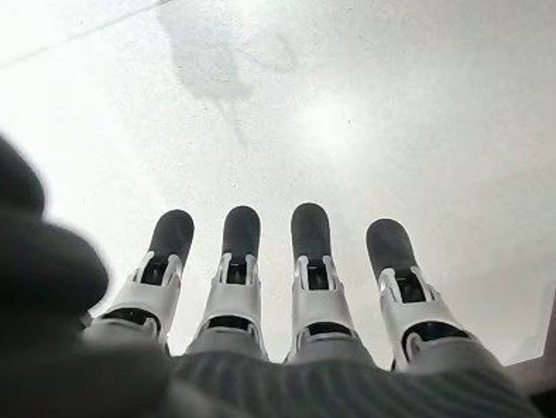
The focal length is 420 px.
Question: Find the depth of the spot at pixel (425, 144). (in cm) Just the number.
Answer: 70.8

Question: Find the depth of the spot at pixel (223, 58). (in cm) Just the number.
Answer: 59.2

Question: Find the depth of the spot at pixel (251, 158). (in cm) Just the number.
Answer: 68.8

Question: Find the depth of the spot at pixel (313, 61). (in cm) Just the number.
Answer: 61.7

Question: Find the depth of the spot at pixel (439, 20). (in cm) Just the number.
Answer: 60.5

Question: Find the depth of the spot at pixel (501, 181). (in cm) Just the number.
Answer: 76.0

